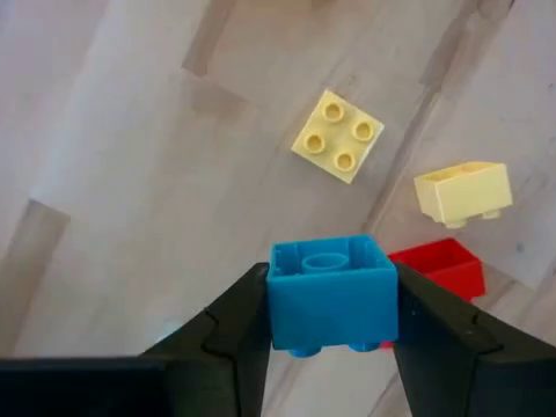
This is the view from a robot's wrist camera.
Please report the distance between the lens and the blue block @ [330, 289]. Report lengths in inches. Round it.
I'd say 3 in.

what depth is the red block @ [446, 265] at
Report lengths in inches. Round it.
Maybe 7 in.

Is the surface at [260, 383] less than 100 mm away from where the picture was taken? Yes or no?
yes

